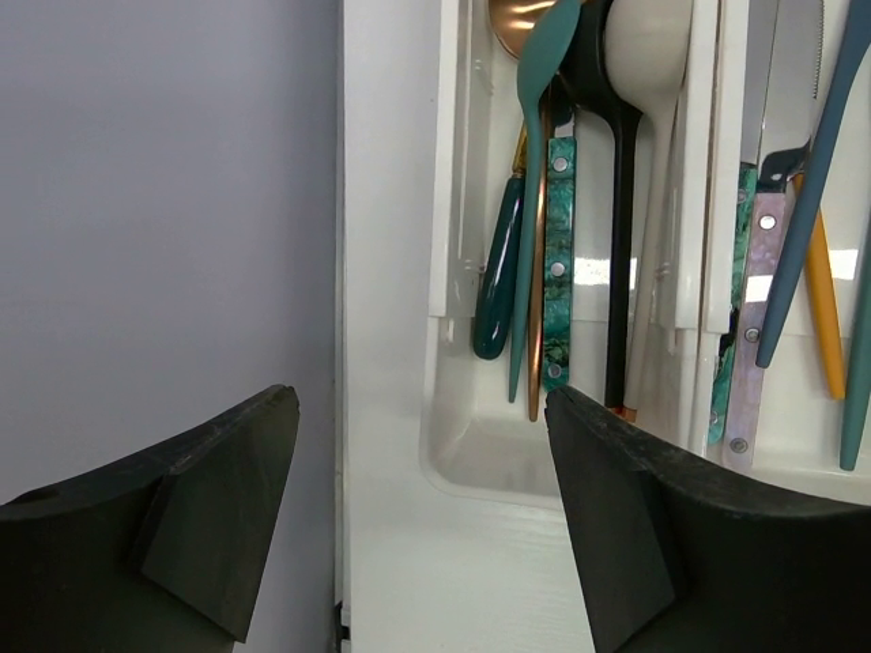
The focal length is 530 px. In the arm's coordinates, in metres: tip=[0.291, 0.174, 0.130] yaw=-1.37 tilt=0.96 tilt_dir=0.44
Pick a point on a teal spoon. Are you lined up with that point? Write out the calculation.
Teal spoon: pixel (549, 41)
Spot straight below the gripper: (503, 374)
Gap right in the image ≈ 0.029 m
Gap up in the image ≈ 0.134 m
Image right, in the arm's axes = (cos(yaw), sin(yaw)) = (cos(-1.37), sin(-1.37)) = (0.199, -0.980)
Image up, in the arm's axes = (-sin(yaw), cos(yaw)) = (0.980, 0.199)
Move = gap right · image right + gap up · image up = 0.029 · (0.199, -0.980) + 0.134 · (0.980, 0.199) = (0.137, -0.002) m
Goal = tip + move = (0.291, 0.174) + (0.137, -0.002) = (0.428, 0.172) m
Distance to move = √(0.137² + (-0.002)²) = 0.137 m
Lined up (within 0.02 m)? 0.137 ≥ 0.02, so no
